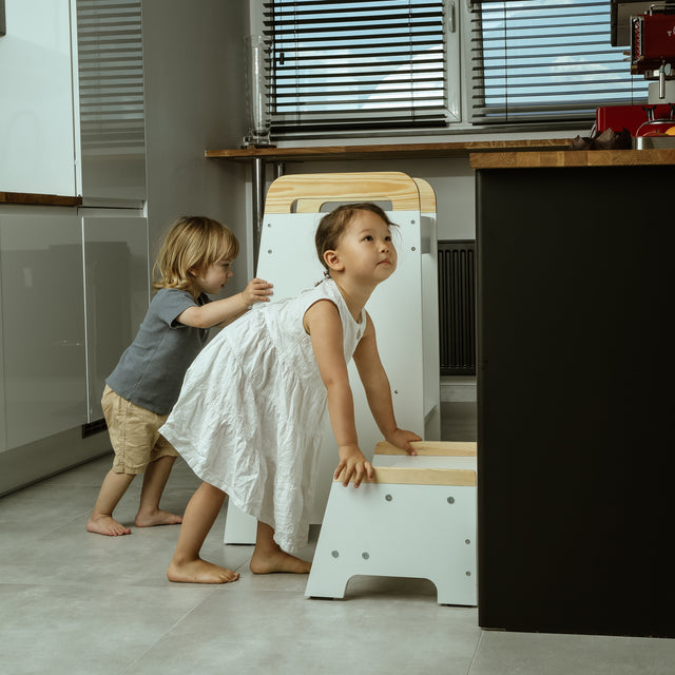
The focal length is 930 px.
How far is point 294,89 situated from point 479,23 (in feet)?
2.65

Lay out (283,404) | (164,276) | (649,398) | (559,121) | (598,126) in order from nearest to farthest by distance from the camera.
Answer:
(649,398)
(283,404)
(164,276)
(598,126)
(559,121)

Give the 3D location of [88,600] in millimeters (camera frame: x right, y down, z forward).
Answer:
(-423, 447, 1571)

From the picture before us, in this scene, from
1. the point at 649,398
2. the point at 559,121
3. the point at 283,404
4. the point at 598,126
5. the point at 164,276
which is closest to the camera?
the point at 649,398

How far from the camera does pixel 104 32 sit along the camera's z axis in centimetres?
276

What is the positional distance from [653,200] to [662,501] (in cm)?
42

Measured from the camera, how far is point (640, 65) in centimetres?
193

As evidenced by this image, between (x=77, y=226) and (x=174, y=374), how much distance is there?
0.69 meters

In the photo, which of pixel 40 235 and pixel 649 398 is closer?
pixel 649 398

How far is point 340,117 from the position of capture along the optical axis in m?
3.91

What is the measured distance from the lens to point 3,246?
223cm

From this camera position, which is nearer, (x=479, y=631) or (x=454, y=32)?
(x=479, y=631)

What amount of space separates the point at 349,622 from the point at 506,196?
2.28 feet

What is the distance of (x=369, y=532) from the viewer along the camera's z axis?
5.09 ft

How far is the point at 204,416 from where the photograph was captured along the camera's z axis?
1695 mm

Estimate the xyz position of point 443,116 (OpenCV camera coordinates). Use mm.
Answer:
(437, -912, 3820)

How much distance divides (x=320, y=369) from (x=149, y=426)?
0.61 metres

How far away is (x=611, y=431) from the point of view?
4.28 ft

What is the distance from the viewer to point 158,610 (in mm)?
1517

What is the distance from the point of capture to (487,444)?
1.34 metres

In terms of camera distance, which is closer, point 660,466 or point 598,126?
point 660,466

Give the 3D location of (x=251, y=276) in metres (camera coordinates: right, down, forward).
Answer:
(-0.37, -0.26, 4.03)

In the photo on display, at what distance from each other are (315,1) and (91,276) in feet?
6.13
